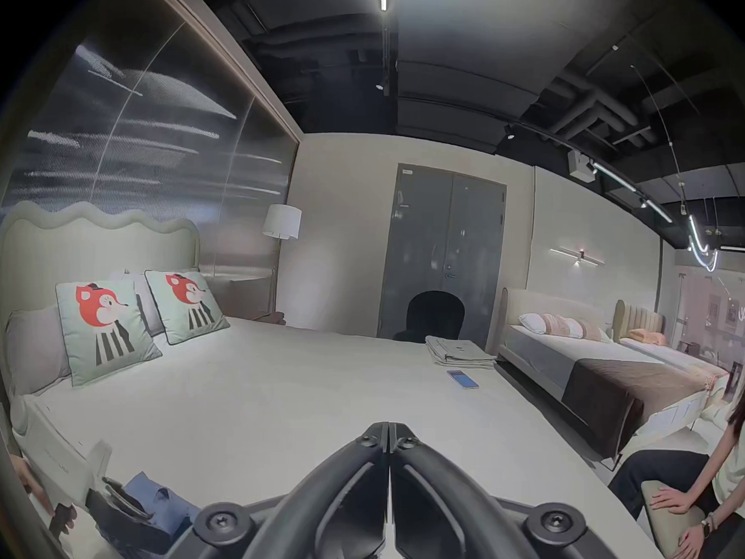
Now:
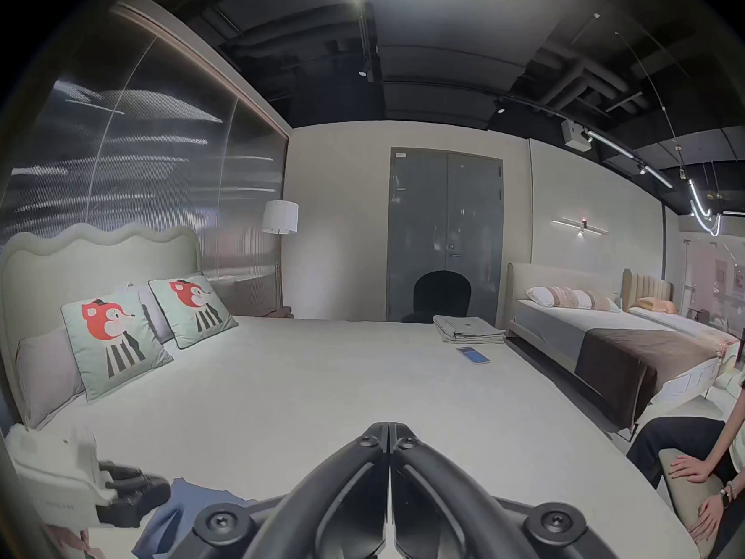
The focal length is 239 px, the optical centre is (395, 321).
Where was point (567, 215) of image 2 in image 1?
[565, 244]
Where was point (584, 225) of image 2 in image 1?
[582, 254]
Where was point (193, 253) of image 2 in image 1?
[192, 247]
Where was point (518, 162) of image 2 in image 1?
[521, 188]
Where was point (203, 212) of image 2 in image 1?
[206, 207]
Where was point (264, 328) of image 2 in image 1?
[256, 332]
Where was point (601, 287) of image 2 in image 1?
[593, 317]
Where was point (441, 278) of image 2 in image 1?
[435, 299]
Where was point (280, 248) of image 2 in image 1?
[279, 253]
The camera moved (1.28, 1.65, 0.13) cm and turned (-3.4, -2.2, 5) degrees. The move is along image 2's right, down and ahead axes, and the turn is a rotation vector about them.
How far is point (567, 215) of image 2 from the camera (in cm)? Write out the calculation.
Same point in image 1: (565, 244)
Lens distortion: too large to triangulate
Depth by eye ~ 256.5 cm
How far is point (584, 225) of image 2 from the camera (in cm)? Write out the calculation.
Same point in image 1: (582, 254)
Lens distortion: too large to triangulate
Depth by eye ~ 256.4 cm
